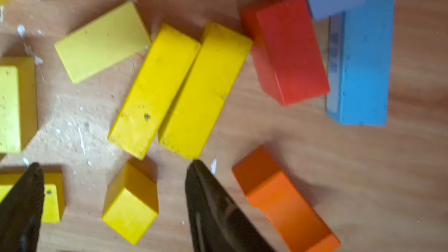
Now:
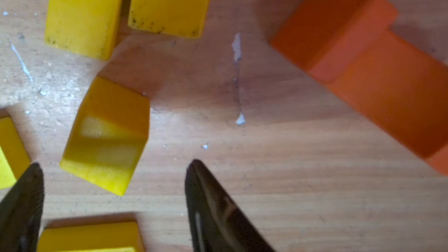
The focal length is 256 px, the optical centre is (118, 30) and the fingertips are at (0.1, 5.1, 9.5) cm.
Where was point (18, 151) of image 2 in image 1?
[62, 198]
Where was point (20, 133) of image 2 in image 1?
[65, 185]
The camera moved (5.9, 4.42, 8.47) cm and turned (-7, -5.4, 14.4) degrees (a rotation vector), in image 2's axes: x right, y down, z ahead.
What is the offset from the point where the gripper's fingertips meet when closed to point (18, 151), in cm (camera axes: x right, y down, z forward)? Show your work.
Same point in image 1: (62, 198)
Lens distortion: small
Corrected for the turn = (62, 198) rotated by (7, 5.4, -14.4) degrees = (126, 160)
Parallax in x = 126 - 18 = 108 px
Pixels from centre = 126 - 118 = 8 px
Depth = (focal length * move right - pixels from centre * move ahead) / parallax = (256 * 5.9 - 8 * 8.47) / 108 = (1510.4 - 67.76) / 108 = 1442.64 / 108 = 13.4 cm
Right of the camera ≈ -5.2 cm
Down from the camera ≈ 5.9 cm
From the fingertips = (right, down, depth) - fingertips = (-5.2, 5.9, 13.4) - (0.1, 5.1, 9.5) = (-5.3, 0.8, 3.9) cm
Would the fingertips close on that exact spot? no
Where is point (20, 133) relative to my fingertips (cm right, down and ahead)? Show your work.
Same point in image 1: (65, 185)
Lens distortion: small
Corrected for the turn = (65, 185) rotated by (7, 5.4, -14.4) degrees = (125, 149)
Parallax in x = 125 - 20 = 105 px
Pixels from centre = 125 - 118 = 7 px
Depth = (focal length * move right - pixels from centre * move ahead) / parallax = (256 * 5.9 - 7 * 8.47) / 105 = (1510.4 - 59.29) / 105 = 1451.11 / 105 = 13.8 cm
Right of the camera ≈ -5.3 cm
Down from the camera ≈ 5.2 cm
From the fingertips = (right, down, depth) - fingertips = (-5.3, 5.2, 13.8) - (0.1, 5.1, 9.5) = (-5.4, 0.1, 4.3) cm
Would the fingertips close on that exact spot? no
